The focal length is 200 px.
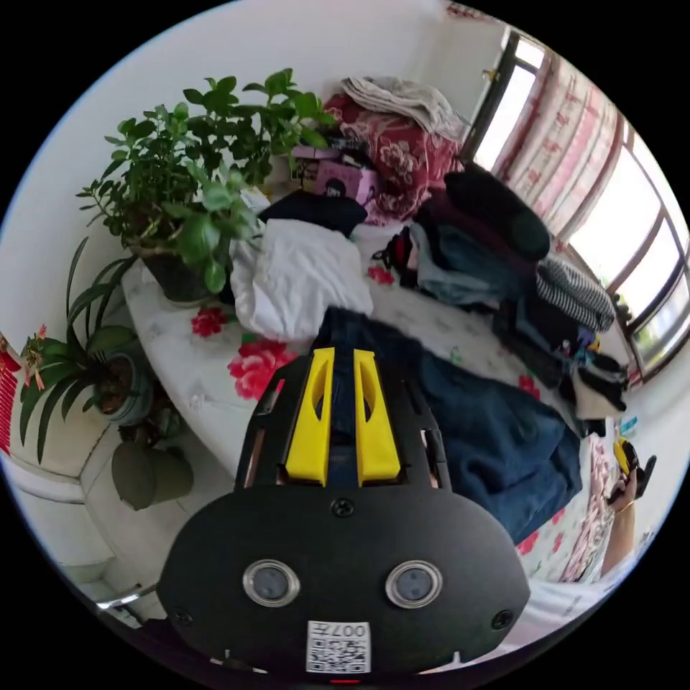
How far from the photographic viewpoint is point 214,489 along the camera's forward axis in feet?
2.71

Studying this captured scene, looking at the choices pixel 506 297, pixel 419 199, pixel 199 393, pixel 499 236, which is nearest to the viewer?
pixel 199 393

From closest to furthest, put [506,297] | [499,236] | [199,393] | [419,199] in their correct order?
[199,393] → [499,236] → [506,297] → [419,199]

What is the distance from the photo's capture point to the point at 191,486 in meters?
0.79

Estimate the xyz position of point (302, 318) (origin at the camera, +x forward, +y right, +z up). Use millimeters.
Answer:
(344, -76, 56)

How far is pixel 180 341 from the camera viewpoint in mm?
328

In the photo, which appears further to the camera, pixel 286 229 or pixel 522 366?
pixel 522 366

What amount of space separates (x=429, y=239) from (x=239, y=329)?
55.6cm

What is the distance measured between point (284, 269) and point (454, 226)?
15.86 inches

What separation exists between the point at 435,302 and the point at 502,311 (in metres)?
0.26

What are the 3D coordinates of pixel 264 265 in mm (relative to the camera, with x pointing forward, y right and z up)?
(338, -151, 157)

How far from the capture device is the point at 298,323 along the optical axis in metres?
0.34

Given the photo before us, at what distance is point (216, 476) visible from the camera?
2.857 ft

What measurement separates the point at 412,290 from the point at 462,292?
6.10 inches

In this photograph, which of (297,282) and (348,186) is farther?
(348,186)

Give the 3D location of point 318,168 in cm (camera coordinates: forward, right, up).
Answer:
(64.4, -11.9, 76.8)

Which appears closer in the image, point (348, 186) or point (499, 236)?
point (499, 236)

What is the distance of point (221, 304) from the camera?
1.314 feet

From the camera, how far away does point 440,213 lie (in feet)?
1.29

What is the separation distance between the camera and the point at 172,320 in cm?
34.3

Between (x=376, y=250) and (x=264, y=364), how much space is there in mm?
535

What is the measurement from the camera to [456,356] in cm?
48.0

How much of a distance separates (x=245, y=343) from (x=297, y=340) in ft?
0.35
